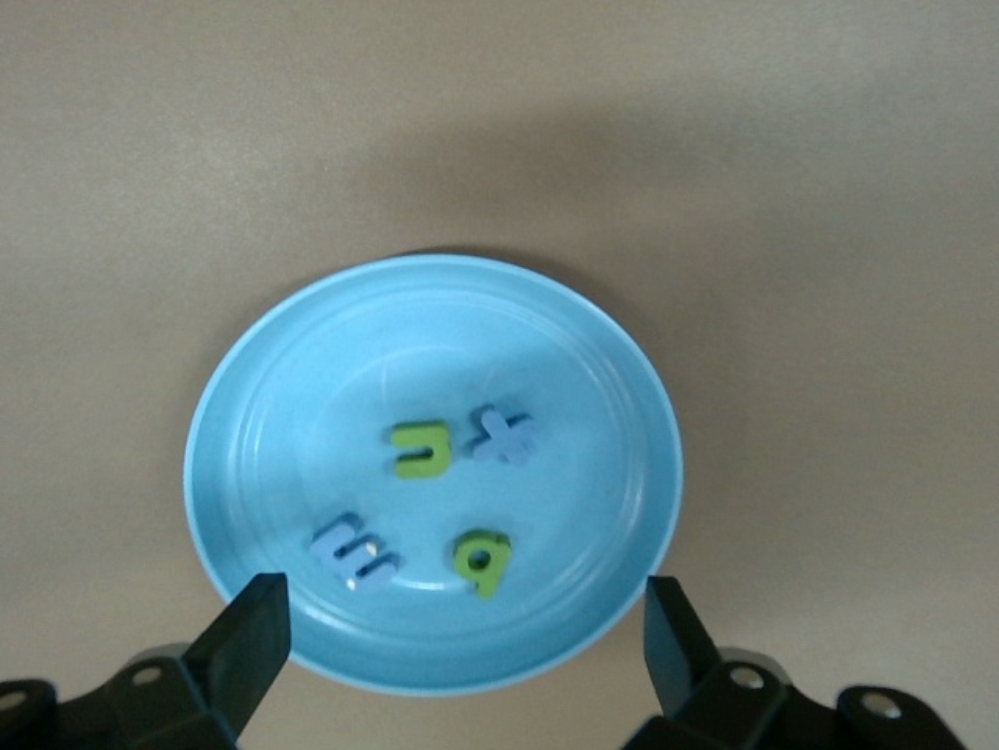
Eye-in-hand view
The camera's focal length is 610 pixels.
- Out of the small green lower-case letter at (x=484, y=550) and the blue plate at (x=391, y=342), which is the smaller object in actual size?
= small green lower-case letter
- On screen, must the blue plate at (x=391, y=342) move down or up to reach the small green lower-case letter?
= down
